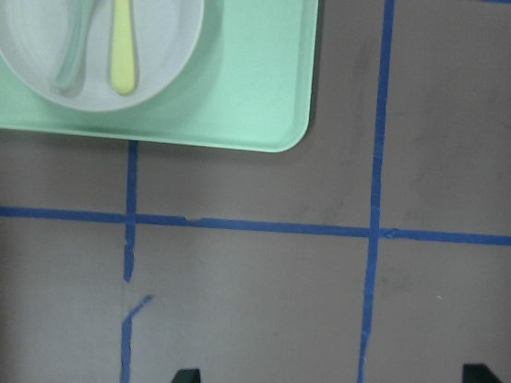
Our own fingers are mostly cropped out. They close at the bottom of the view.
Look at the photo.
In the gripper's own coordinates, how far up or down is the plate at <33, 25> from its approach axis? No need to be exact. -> Shift 22 cm up.
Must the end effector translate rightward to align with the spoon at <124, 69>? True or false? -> False
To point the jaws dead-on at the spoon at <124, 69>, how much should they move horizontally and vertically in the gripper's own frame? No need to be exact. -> You'd move 18 cm left and 18 cm up.
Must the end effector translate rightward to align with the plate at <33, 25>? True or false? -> False
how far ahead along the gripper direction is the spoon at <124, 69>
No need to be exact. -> About 27 cm, forward only.
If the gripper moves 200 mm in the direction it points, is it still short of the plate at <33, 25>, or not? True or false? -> True
